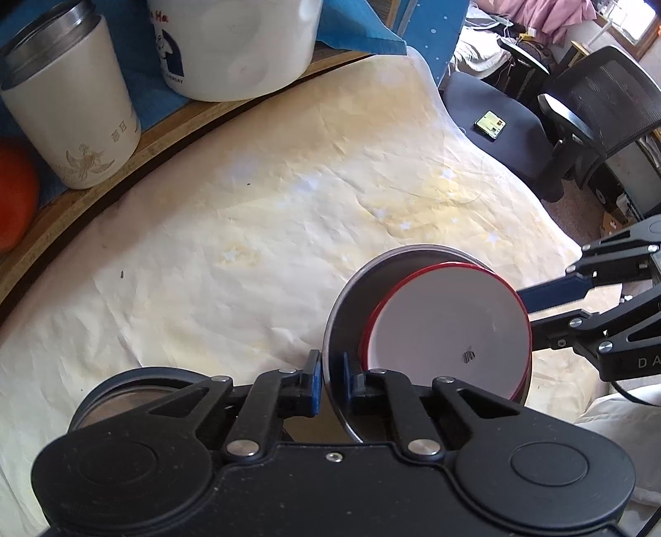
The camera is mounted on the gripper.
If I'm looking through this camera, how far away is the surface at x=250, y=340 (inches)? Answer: roughly 7.3in
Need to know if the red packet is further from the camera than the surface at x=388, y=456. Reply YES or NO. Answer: red packet not found
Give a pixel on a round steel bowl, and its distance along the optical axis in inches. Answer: x=351, y=298, 5.8in
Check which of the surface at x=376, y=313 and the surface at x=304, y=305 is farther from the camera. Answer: the surface at x=304, y=305
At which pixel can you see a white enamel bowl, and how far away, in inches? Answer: x=446, y=326, 5.6in
